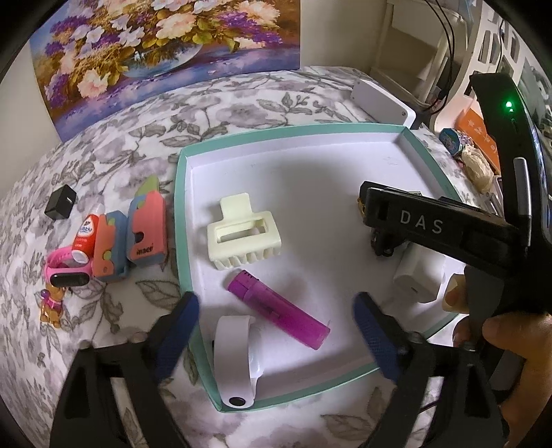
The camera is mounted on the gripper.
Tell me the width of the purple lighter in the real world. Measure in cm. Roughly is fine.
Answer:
2cm
